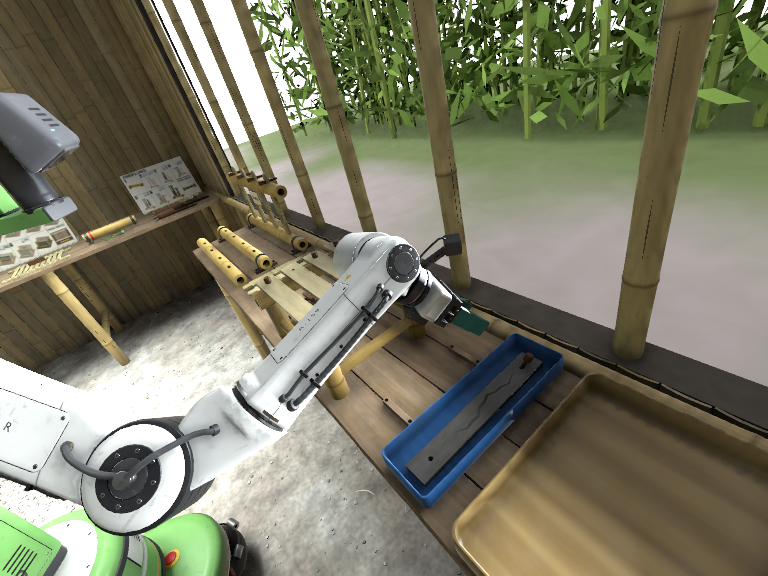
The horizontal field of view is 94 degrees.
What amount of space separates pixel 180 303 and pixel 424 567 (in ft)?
8.912

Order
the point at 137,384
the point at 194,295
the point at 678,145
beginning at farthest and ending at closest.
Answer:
1. the point at 194,295
2. the point at 137,384
3. the point at 678,145

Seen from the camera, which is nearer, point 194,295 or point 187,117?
point 187,117

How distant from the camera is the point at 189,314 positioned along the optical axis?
2.773 meters

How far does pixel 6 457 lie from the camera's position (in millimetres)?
332

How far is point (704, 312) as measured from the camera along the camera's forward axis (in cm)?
162.2

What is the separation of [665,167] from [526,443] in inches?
16.09

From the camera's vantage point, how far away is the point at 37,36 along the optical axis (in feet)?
7.054

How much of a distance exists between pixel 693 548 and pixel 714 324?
158.8 cm

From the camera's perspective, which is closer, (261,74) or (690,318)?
(261,74)

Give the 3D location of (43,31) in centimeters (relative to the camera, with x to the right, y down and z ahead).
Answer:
(-205.5, -154.8, 215.6)

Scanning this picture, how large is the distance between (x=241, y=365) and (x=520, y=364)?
182.6 centimetres

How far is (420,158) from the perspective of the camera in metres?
4.911

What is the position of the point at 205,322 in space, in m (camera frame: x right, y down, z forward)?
(-1.304, 0.252, 2.611)

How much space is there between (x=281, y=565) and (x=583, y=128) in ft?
16.379

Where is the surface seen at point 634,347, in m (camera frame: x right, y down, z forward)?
(0.429, 0.102, 0.612)

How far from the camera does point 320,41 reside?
889 mm

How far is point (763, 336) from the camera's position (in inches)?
57.19

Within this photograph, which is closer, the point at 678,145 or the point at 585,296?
the point at 678,145

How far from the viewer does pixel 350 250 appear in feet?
1.510

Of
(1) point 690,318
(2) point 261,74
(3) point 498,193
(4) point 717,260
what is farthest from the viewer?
(3) point 498,193

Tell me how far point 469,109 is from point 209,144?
6092 millimetres

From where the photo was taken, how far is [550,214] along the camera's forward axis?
272.2cm
